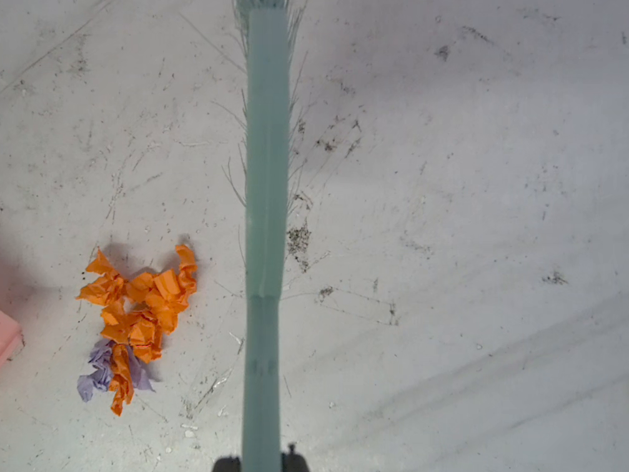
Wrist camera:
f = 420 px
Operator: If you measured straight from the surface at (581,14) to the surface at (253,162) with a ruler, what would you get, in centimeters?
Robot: 26.8 cm
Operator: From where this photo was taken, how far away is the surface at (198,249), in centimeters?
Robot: 27.2 cm
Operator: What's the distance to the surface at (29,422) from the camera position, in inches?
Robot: 10.7 in
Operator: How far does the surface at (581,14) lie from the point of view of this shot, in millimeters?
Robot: 275 mm
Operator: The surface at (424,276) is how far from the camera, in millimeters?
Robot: 277 mm
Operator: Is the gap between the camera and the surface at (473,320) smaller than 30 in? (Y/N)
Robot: Y
